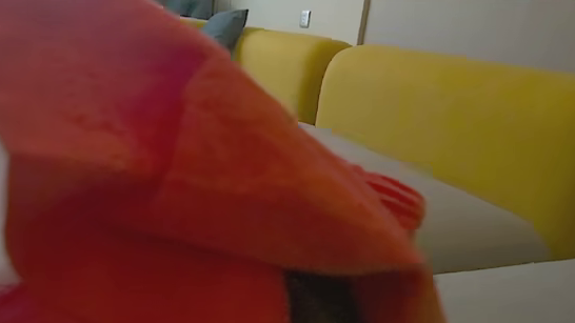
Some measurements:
How far is pixel (560,95) located from pixel (457,145)? (in feet)
1

I want to know how far pixel (560,95) is from the camera. (in feet)
4

Estimate the distance between the camera and pixel (467,196). (in feet)
4

Depth difference? pixel (275,36) vs. pixel (564,155). (in feet)
4

Estimate the distance between the camera and pixel (521,6). (in feet)
5

Would you say pixel (424,139) lies more than 5.8 ft from where the camera is? Return a boolean.
false

